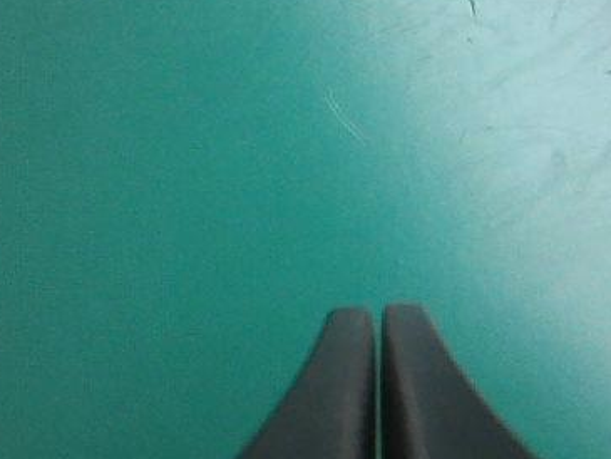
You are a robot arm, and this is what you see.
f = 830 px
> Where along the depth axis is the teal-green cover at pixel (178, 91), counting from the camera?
26.9 cm
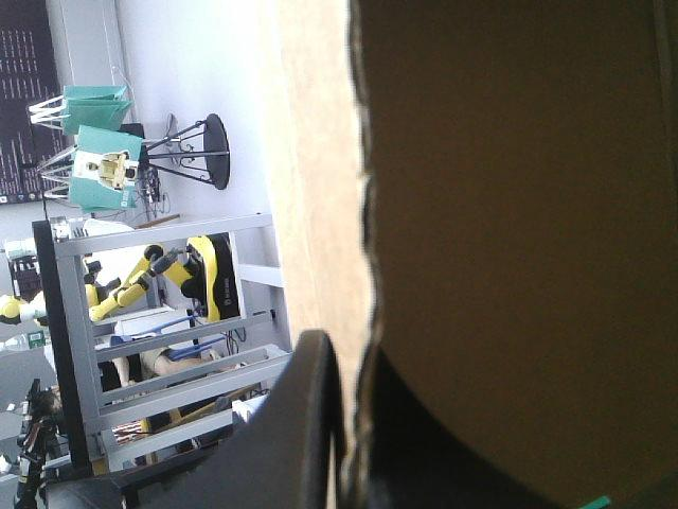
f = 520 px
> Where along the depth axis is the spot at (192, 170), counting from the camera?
379.1 cm
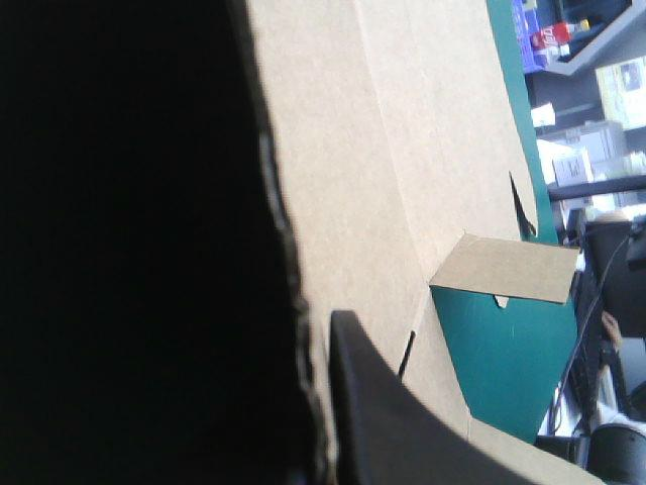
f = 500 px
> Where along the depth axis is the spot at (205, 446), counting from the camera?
6.7 cm
